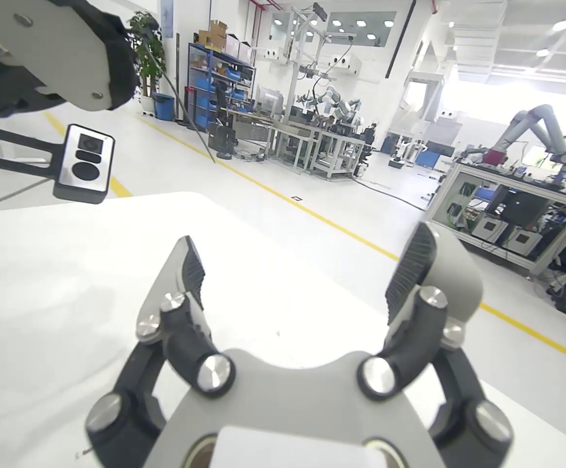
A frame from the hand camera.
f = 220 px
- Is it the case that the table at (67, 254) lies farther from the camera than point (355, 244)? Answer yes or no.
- No.
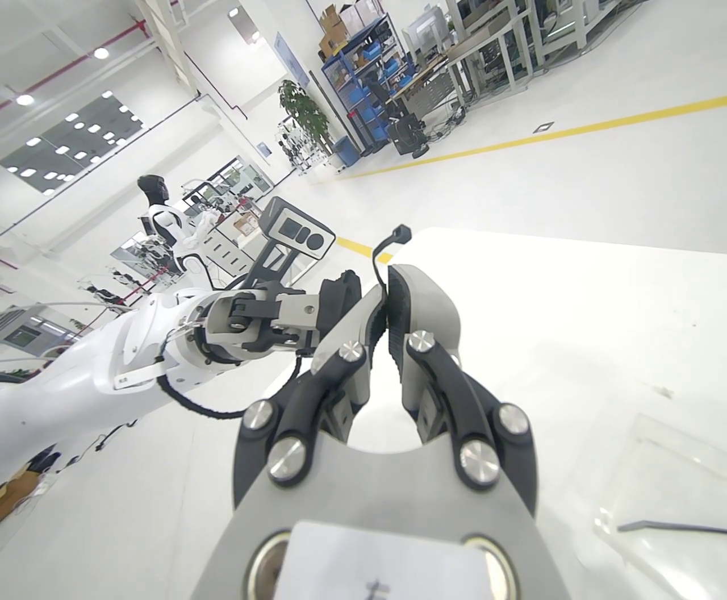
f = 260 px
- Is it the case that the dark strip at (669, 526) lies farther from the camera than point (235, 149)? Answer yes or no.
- No.
